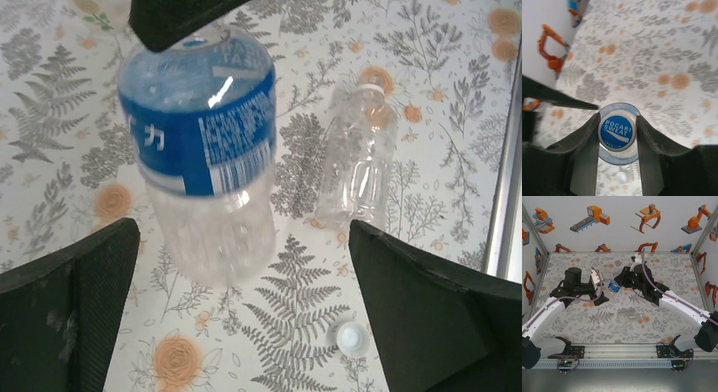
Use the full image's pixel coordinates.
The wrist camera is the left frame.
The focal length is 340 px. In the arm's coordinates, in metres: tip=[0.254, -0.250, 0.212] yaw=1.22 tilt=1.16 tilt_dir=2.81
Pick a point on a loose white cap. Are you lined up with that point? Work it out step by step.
Loose white cap: at (352, 338)
Going straight down, the gripper lands at: (256, 259)
Gap right in the image ≈ 0.091 m
Gap up in the image ≈ -0.074 m
Image right, in the arm's axes = (cos(yaw), sin(yaw)) = (cos(1.22), sin(1.22)) = (0.344, 0.939)
Image up, in the arm's axes = (-sin(yaw), cos(yaw)) = (-0.939, 0.344)
Move = gap right × image right + gap up × image up = 0.091 × (0.344, 0.939) + (-0.074) × (-0.939, 0.344) = (0.101, 0.060) m
Target = tip + move = (0.254, -0.250) + (0.101, 0.060) = (0.355, -0.190) m
Length of the move = √(0.101² + 0.060²) = 0.117 m
Lined up (within 0.02 m)? 0.117 ≥ 0.02, so no
